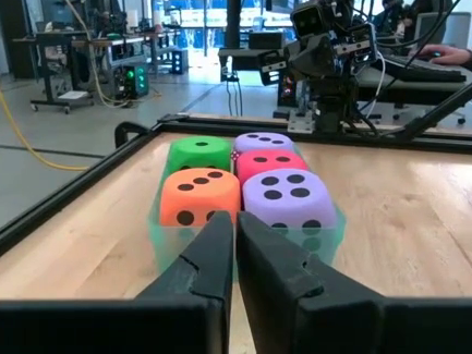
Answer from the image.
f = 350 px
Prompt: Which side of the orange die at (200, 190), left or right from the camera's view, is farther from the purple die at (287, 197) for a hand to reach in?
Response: left

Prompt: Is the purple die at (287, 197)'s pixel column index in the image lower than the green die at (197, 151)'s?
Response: no

